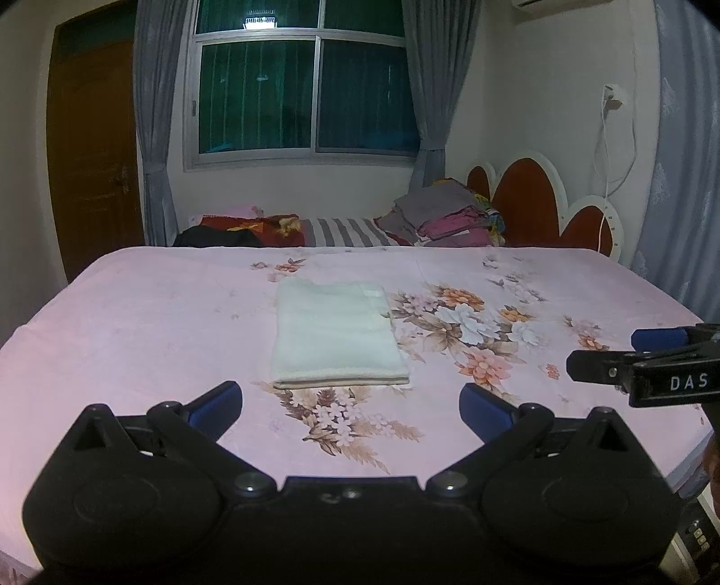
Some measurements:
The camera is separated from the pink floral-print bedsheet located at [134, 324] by 18.5 in.
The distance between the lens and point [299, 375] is 15.8 in.
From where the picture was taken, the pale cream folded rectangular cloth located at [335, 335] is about 19.3 in away.
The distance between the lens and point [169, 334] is 18.2 in.
